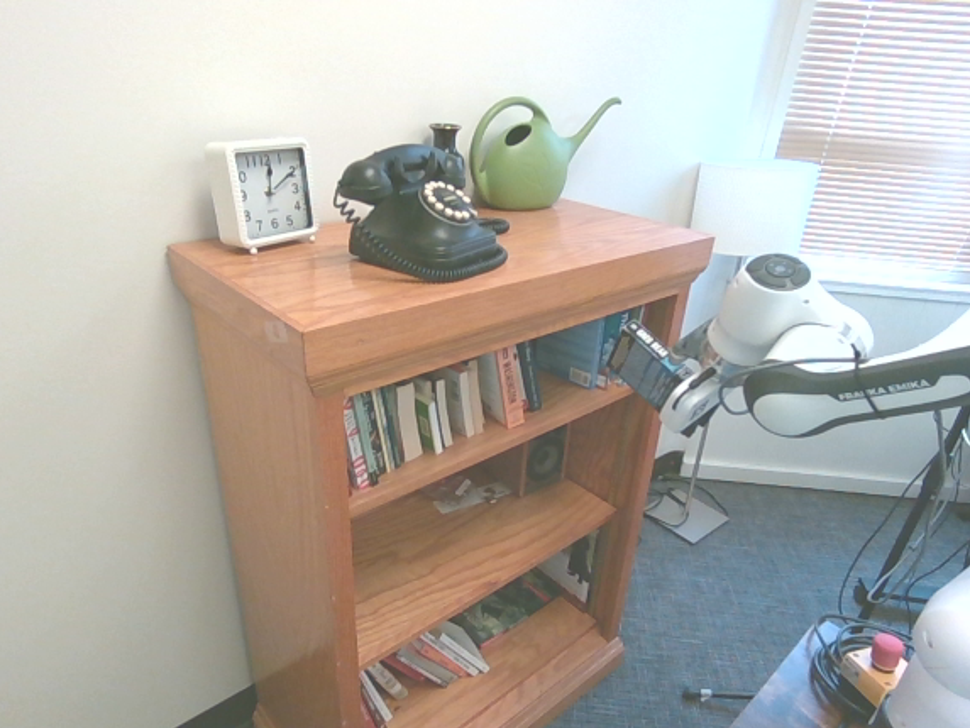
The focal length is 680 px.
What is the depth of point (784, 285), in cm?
76.2
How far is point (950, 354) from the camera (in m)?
0.62
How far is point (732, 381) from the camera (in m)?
0.89
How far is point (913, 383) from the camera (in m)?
0.65
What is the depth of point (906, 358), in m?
0.65
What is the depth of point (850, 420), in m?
0.71
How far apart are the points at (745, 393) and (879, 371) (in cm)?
14.5
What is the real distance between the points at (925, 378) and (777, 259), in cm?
21.9
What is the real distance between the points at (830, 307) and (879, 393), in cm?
14.0
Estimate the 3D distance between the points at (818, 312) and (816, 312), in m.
0.002
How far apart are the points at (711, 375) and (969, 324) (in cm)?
30.6
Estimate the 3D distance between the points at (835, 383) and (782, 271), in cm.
15.2
